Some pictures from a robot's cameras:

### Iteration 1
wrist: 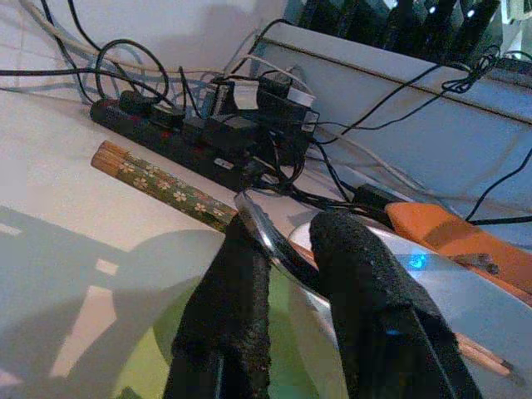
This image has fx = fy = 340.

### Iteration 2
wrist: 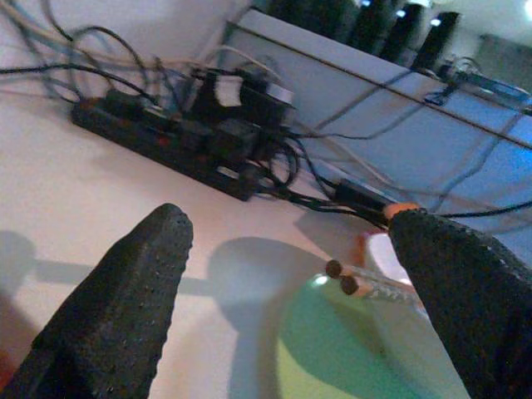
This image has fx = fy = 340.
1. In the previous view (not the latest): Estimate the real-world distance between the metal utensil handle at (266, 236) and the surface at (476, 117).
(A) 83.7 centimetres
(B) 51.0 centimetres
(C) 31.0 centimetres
(B)
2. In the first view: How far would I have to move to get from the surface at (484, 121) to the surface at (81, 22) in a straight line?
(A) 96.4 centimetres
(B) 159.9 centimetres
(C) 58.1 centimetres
(C)
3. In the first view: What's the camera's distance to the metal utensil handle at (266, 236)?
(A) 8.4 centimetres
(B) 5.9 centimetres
(A)
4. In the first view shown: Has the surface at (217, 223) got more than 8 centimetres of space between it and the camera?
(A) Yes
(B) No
(A)
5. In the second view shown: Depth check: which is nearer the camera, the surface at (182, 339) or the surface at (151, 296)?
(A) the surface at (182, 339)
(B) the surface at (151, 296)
(B)
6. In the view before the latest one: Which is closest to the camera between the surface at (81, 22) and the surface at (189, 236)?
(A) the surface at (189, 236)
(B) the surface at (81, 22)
(A)
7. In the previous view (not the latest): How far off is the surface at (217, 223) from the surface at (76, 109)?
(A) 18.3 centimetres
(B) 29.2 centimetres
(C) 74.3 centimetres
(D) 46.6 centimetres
(D)
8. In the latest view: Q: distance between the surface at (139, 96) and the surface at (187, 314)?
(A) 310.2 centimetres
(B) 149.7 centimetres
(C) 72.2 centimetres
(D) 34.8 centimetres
(D)
